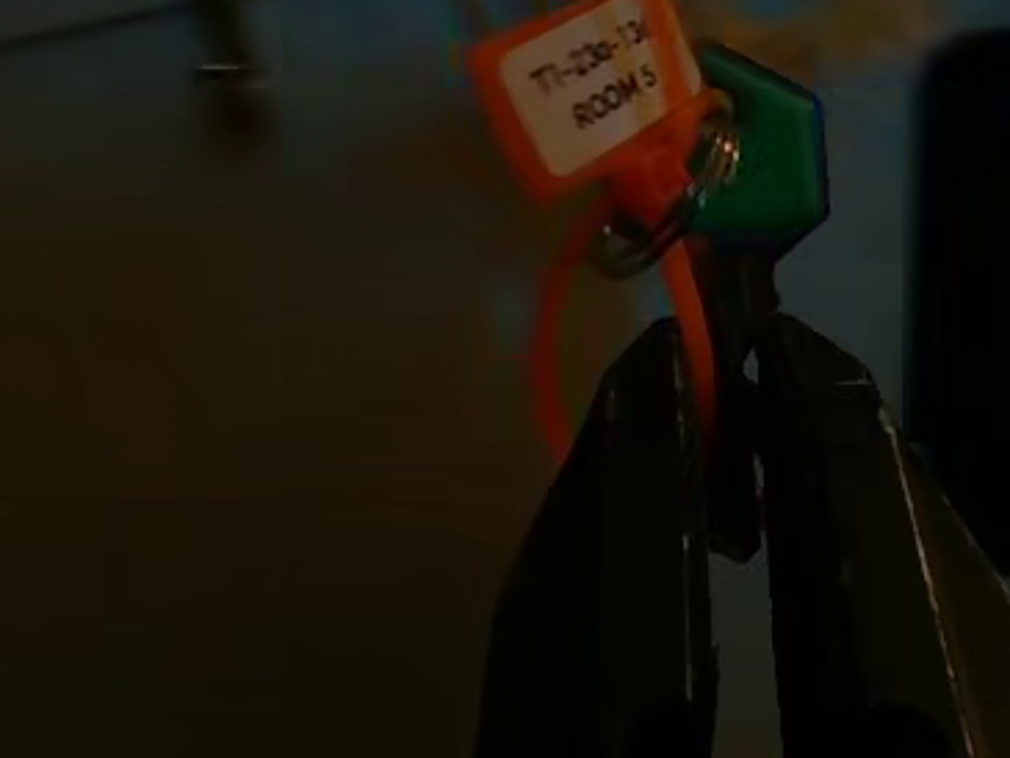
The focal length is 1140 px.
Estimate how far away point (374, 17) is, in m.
0.14
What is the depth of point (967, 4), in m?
0.17
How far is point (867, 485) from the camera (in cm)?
7.9
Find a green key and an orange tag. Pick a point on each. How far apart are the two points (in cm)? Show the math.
Green key: at (767, 206), depth: about 10.3 cm
Orange tag: at (571, 81), depth: about 9.5 cm
Offset in the image plane: about 2.0 cm
Depth offset = 10.3 - 9.5 = 0.8 cm
Straight-line distance = sqrt(offset in the image plane^2 + depth offset^2) = sqrt(2.0^2 + 0.8^2) = 2.2 cm
